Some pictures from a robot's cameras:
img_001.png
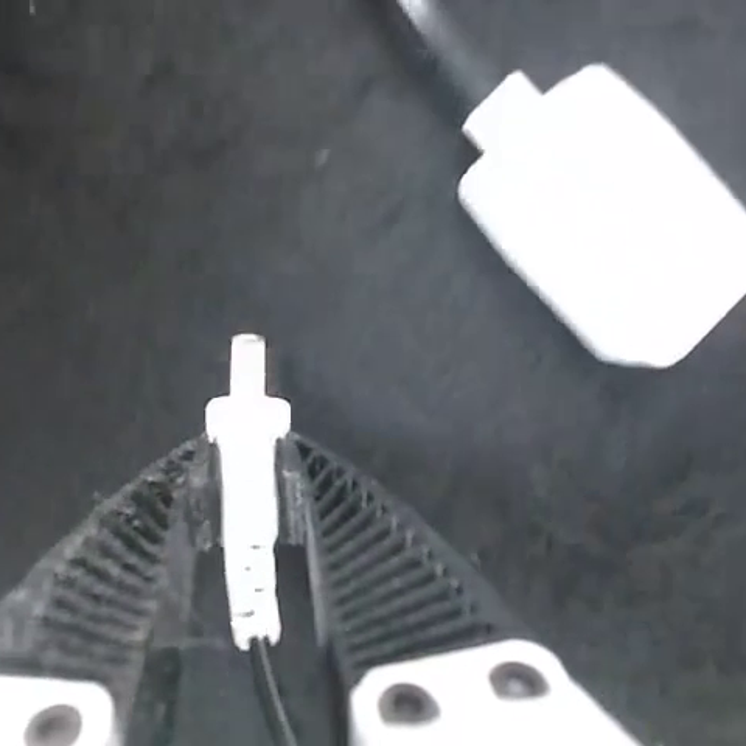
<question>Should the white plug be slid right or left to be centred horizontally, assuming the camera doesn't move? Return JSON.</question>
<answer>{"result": "left"}</answer>
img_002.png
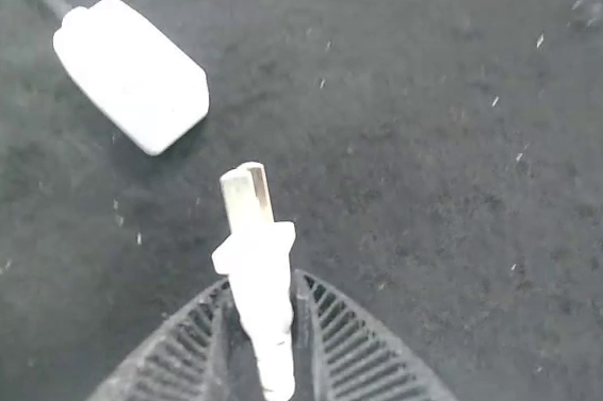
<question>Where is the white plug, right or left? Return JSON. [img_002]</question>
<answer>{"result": "left"}</answer>
